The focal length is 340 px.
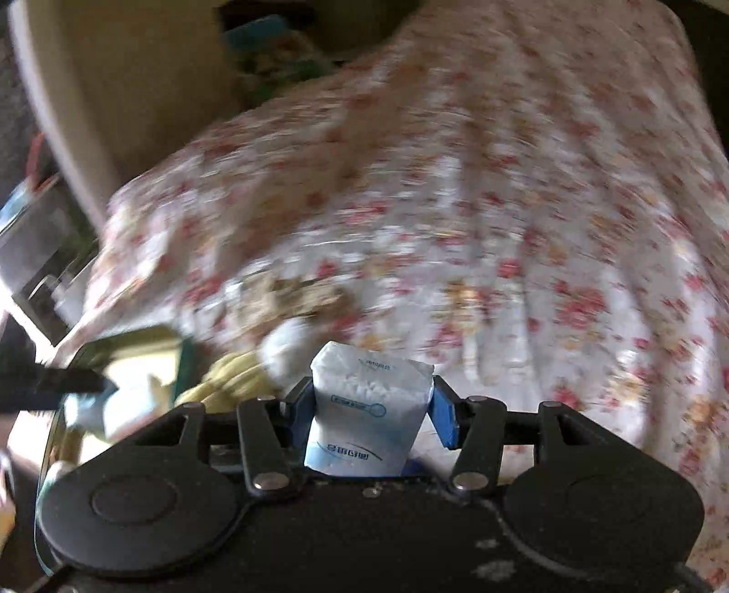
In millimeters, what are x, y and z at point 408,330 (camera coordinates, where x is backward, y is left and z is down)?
(-276, -28, 24)

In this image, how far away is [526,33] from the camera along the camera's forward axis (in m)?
0.490

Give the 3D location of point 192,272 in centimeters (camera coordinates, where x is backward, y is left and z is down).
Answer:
(-35.5, 21.1, -3.3)

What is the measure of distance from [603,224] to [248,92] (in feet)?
2.275

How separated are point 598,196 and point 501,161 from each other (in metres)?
0.135

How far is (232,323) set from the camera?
291 millimetres

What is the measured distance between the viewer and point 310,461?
5.45 inches

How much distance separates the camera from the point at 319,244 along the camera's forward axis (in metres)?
0.354

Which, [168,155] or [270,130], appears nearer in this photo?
[270,130]

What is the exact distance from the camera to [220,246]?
1.148 feet

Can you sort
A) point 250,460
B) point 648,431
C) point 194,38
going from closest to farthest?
point 250,460, point 648,431, point 194,38

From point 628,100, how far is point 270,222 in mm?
639

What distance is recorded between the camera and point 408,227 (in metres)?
0.343

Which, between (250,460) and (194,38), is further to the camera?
(194,38)

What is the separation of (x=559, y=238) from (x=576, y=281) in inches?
2.21

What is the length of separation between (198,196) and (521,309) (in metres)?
0.363

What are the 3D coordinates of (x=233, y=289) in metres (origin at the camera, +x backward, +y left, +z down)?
(-0.308, 0.134, -0.011)

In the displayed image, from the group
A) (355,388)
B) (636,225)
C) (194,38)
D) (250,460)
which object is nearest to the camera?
(250,460)

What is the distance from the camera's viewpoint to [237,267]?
36.0 centimetres

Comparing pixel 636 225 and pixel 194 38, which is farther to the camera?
pixel 194 38

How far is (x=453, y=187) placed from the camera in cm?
36.7

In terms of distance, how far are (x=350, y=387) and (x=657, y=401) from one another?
0.760ft

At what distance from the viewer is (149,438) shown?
66 millimetres
